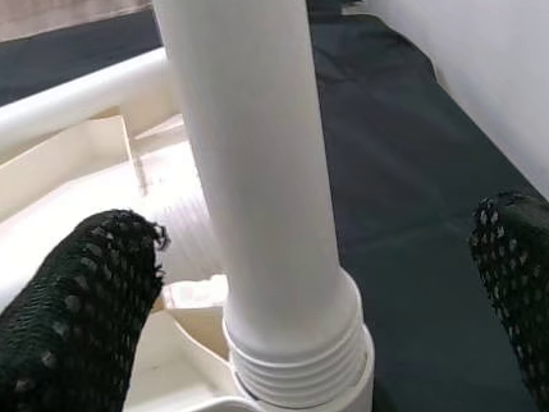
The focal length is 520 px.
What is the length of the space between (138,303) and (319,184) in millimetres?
68

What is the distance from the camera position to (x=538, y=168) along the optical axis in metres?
0.314

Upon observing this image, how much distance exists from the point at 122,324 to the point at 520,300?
0.064m

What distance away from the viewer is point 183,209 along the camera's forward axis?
20.4 centimetres

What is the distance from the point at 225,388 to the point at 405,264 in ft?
0.346

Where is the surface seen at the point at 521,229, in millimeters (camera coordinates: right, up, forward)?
(40, -4, 84)

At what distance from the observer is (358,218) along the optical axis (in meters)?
0.286

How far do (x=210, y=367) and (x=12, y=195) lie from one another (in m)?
0.211

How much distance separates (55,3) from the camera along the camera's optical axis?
3.468 feet

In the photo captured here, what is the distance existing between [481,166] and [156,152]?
8.42 inches

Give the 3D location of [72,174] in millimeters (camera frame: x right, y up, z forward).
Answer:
(-143, 22, 364)

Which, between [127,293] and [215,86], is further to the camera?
[215,86]

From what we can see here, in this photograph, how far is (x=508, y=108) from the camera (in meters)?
0.336

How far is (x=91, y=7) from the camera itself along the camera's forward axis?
3.507 feet

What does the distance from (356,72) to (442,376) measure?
0.292 meters

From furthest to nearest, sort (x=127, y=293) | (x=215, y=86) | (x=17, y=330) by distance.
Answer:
1. (x=215, y=86)
2. (x=127, y=293)
3. (x=17, y=330)

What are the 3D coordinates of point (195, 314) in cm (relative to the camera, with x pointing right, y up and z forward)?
(-3.3, -4.5, 21.5)

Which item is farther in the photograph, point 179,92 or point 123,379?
point 179,92

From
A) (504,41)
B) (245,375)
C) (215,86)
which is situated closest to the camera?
(215,86)

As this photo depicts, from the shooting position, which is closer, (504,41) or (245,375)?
(245,375)

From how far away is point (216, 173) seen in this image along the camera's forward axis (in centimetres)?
13.6

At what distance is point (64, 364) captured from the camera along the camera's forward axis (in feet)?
0.207

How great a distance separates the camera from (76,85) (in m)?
0.374
